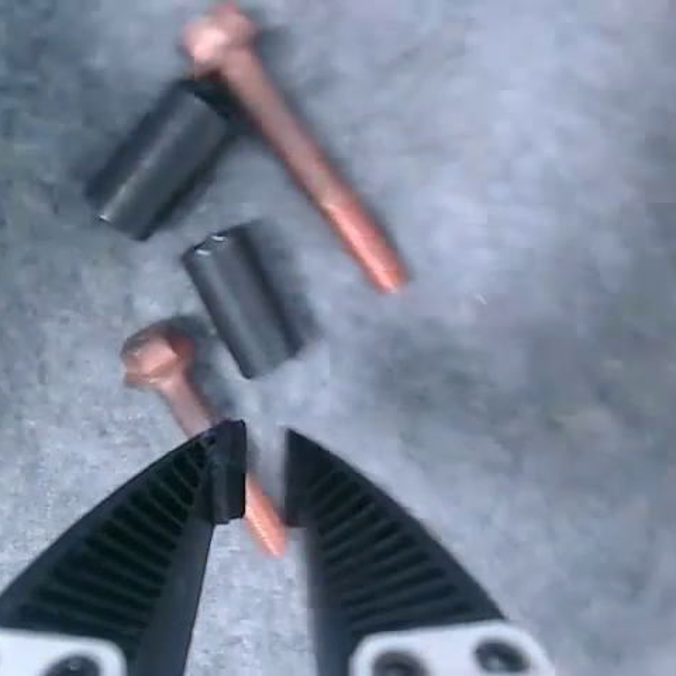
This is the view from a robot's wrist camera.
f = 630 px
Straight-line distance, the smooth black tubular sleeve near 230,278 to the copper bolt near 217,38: 5.0 cm.
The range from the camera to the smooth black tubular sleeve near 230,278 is 14.6 cm.
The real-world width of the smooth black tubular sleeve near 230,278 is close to 1.6 cm.
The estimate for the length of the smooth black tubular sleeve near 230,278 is 3.4 cm.
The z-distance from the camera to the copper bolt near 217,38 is 13.1 cm.
